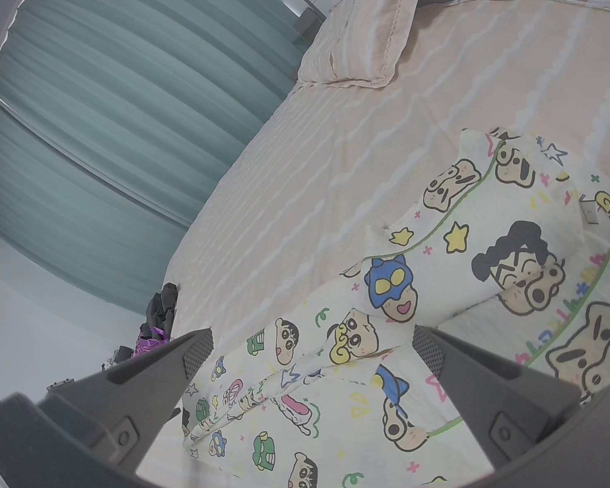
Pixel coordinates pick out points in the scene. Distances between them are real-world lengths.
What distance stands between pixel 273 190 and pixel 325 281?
0.302 m

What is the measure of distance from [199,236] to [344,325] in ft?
3.114

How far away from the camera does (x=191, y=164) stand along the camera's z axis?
54.52 inches

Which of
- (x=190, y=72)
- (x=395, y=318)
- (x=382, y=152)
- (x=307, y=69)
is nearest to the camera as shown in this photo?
(x=395, y=318)

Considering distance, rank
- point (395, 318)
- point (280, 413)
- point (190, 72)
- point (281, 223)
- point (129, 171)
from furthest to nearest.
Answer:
point (129, 171)
point (190, 72)
point (281, 223)
point (280, 413)
point (395, 318)

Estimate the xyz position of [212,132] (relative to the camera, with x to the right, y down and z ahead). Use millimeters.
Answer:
(-647, -760, 1290)

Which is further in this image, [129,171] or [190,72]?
[129,171]

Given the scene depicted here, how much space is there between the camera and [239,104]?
122.9cm

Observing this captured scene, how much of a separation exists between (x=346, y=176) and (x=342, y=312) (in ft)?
0.609

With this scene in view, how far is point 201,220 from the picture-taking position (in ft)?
3.760

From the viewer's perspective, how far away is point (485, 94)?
15.7 cm

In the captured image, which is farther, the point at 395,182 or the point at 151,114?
the point at 151,114

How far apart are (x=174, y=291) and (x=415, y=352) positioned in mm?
924

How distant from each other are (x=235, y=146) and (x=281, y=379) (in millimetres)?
1536

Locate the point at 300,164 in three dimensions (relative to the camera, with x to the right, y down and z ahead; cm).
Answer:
(-0.9, -16.5, 42.6)

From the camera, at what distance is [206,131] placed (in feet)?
4.184

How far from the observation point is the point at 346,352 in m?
0.151

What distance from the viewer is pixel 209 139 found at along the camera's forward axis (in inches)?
51.75

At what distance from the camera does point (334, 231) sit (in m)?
0.260

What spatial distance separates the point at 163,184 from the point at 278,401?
1.721m

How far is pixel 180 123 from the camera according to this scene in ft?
3.906

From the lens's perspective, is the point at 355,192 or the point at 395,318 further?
the point at 355,192

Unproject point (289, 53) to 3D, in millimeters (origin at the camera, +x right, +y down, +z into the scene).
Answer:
(-107, -1283, 1118)
